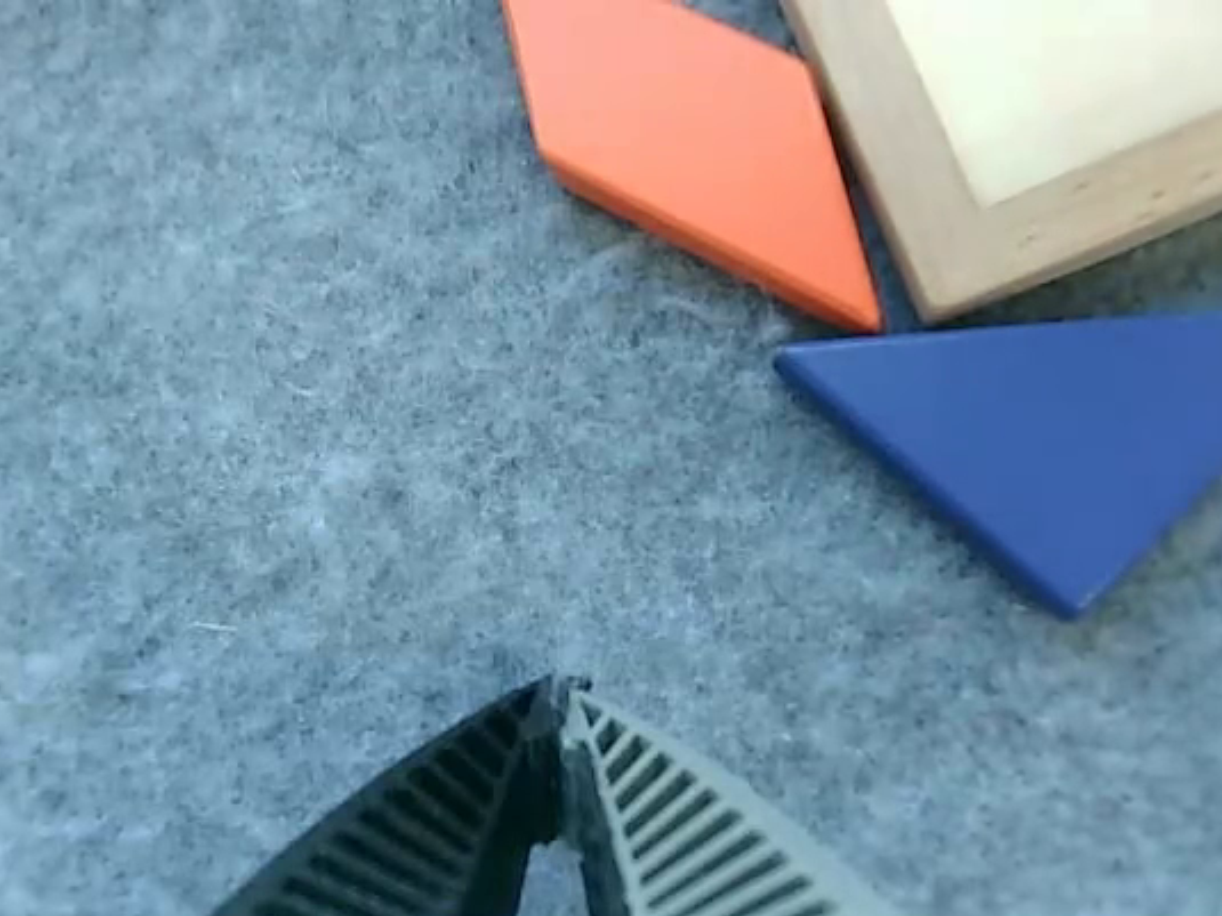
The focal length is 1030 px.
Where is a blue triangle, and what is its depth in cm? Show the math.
Location: (1086, 437)
Opposite edges: (1052, 324), (1073, 615)
Apparent size = sqrt((1073 - 1052)**2 + (615 - 324)**2) = 292 px
Actual size ~ 3.4 cm
Distance = focal length * actual size / apparent size = 1030 * 3.4 / 292 = 12.0 cm
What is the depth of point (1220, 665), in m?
0.124
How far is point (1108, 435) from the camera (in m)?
0.119
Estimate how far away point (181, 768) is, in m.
0.145
